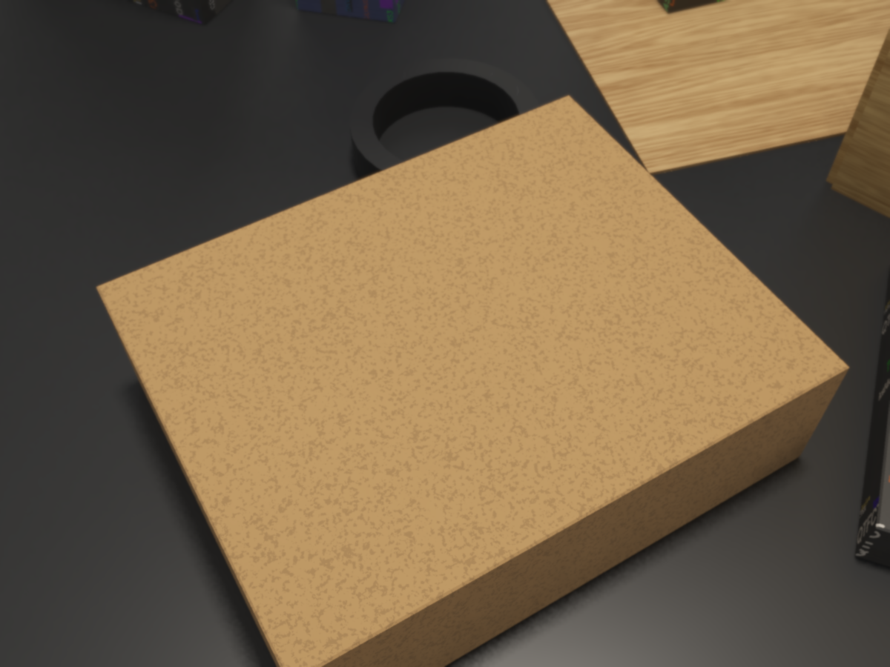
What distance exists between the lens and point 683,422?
342 millimetres

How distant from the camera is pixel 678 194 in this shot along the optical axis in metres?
0.50

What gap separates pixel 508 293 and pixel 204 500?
0.14m

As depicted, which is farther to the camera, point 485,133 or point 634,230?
point 485,133

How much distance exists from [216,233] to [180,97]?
11.1 cm

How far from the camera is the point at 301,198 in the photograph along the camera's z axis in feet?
1.65

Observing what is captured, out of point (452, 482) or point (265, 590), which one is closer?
point (265, 590)

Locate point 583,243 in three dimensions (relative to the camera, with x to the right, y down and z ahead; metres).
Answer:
(0.056, -0.036, 0.394)

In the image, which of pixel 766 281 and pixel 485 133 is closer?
pixel 485 133

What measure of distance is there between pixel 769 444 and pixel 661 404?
2.21 inches

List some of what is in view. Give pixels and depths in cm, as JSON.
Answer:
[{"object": "box", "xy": [463, 388], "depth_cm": 35.2}]

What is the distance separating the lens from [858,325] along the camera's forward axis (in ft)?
1.48

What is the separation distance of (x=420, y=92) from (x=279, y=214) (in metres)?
0.16

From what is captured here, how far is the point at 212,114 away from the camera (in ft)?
1.78

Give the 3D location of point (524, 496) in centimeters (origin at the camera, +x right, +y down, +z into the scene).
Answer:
(2.7, 5.4, 32.5)

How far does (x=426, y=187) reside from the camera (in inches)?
16.30

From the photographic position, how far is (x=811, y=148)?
522 mm

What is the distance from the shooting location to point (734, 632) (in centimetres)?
36.4
